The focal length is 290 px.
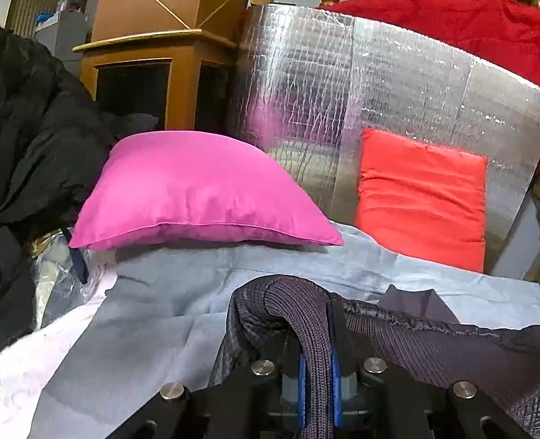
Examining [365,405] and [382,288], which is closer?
[365,405]

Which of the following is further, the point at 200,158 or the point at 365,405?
the point at 200,158

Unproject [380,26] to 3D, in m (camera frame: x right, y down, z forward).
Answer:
(0.280, -0.540, 0.634)

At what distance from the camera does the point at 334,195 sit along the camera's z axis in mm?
906

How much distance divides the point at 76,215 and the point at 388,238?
65.4 centimetres

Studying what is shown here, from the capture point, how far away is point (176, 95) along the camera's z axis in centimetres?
64.9

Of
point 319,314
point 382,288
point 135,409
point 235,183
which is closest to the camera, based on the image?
point 319,314

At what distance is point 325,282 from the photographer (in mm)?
464

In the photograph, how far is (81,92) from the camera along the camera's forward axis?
46.5 centimetres

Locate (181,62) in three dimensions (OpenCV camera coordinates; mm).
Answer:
(-226, -376, 609)

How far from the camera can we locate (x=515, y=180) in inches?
27.15

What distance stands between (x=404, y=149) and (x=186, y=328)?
0.698 meters

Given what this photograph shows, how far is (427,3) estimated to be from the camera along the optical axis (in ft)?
1.907

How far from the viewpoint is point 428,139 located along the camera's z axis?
0.747m

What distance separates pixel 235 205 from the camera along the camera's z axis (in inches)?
15.76

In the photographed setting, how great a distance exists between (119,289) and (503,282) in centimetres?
85.5

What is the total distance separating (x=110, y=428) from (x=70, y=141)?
1.363ft

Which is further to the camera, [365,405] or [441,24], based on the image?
[441,24]

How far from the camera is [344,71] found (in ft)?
2.376

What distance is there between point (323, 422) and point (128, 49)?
0.837 meters

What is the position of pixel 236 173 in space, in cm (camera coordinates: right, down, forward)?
(-5.2, -7.0, 44.0)

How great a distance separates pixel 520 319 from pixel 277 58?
2.993 ft

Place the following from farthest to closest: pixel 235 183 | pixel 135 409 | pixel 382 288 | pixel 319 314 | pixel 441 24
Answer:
pixel 441 24
pixel 382 288
pixel 235 183
pixel 135 409
pixel 319 314
